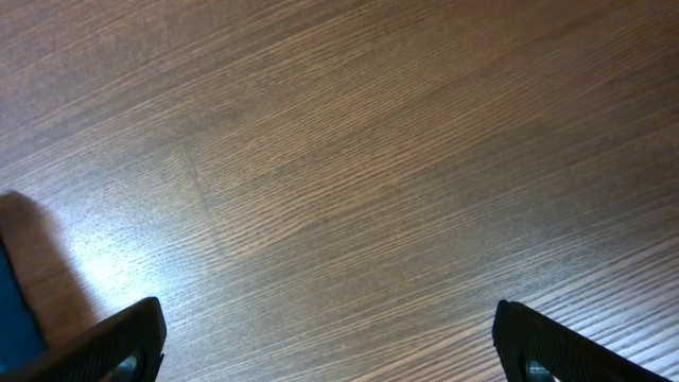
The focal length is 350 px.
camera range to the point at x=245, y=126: 10.5 inches
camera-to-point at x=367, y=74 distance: 10.3 inches
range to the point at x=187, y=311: 10.6 inches
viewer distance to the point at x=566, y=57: 10.0 inches
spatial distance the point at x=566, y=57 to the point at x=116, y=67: 13.8 inches
